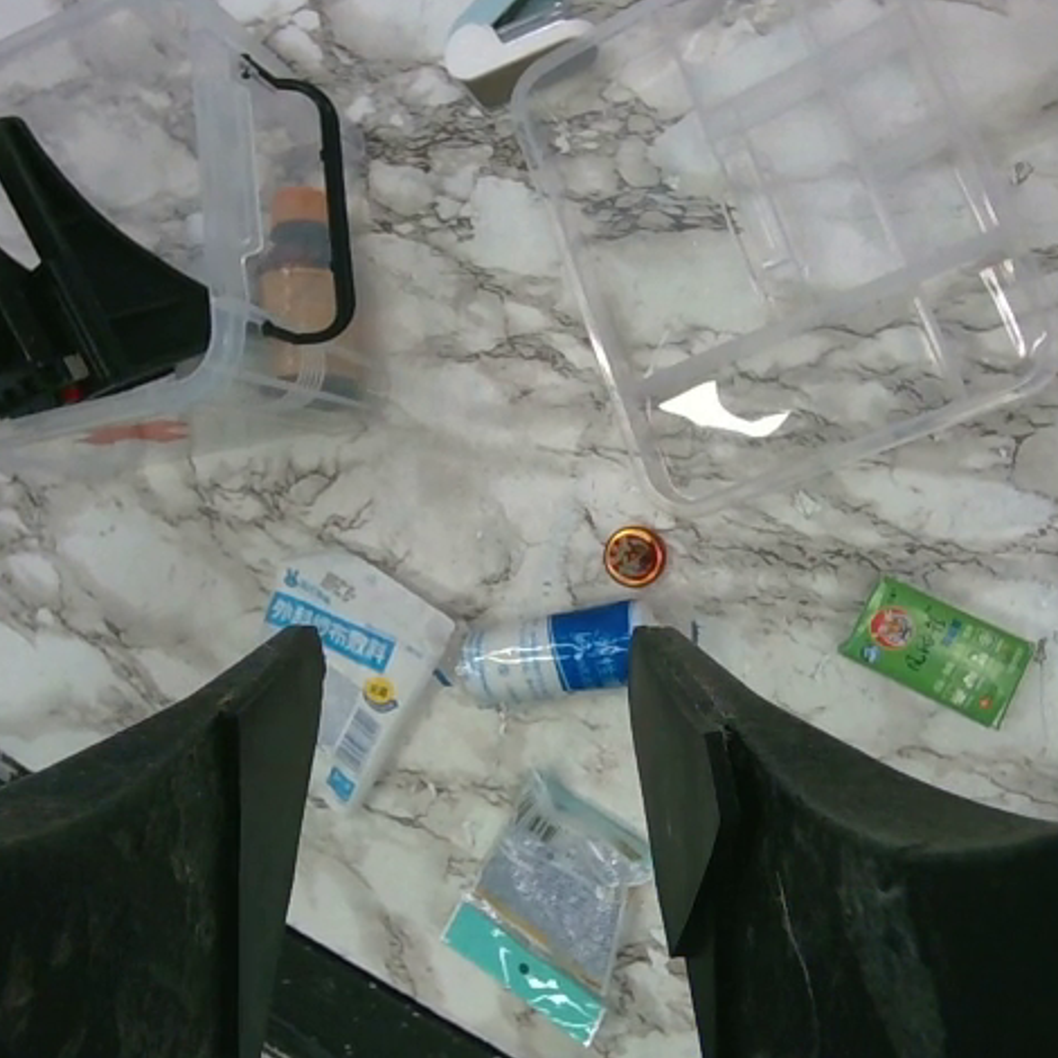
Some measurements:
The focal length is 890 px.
Query: Tell me the distance from the viewpoint to the green label at 924,642.
[1] 126 mm
[2] 199 mm
[3] 315 mm
Result: [3] 315 mm
Query: What width must the gripper clear to close on the green label at 924,642?
[1] 20 mm
[2] 31 mm
Result: [2] 31 mm
